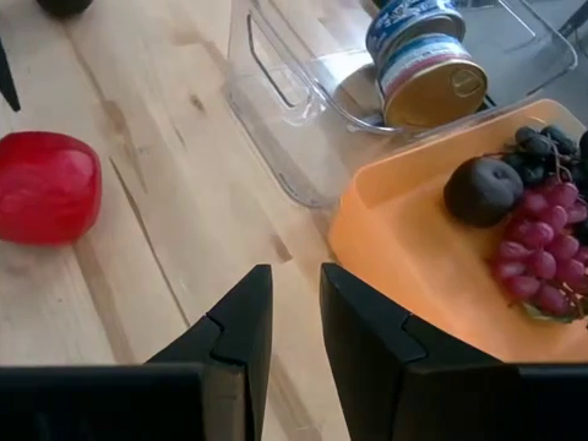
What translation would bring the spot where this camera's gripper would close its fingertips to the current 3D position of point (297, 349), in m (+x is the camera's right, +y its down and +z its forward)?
(-0.001, 0.065, 0.147)

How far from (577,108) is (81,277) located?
2637mm

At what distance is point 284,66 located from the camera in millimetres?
248

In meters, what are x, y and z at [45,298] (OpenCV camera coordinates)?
(-0.145, 0.046, 0.223)

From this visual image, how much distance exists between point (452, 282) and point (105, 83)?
317mm

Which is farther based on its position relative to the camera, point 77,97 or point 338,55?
point 338,55

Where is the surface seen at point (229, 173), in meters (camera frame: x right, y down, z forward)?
(-0.050, -0.036, 0.305)

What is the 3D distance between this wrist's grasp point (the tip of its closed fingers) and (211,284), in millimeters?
162

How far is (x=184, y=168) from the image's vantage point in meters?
0.29

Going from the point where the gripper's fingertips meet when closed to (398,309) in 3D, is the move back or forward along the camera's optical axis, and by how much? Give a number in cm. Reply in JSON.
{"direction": "back", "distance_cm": 3.0}

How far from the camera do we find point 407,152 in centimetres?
27.7

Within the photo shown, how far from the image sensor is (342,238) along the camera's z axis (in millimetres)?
280

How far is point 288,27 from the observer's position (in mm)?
414

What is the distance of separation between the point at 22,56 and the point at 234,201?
0.20 meters

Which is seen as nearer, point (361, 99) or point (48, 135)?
point (48, 135)

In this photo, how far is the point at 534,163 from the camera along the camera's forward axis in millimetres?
339

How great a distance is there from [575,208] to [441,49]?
0.16 metres

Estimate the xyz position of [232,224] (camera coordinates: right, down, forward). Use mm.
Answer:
(-45, 3, 284)

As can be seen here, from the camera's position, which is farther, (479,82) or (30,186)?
(479,82)

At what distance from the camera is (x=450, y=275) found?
12.67 inches

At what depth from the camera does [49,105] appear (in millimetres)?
283

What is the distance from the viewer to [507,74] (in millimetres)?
384

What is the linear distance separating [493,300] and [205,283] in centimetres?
22.4

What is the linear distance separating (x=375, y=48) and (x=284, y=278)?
0.790 ft

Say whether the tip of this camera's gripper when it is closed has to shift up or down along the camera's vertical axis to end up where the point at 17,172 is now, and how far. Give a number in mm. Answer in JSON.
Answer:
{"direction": "up", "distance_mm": 43}

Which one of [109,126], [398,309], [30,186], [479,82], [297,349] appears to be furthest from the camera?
[479,82]

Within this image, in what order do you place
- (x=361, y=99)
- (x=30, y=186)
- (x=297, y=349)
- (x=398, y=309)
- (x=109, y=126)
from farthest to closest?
(x=361, y=99) → (x=109, y=126) → (x=297, y=349) → (x=30, y=186) → (x=398, y=309)
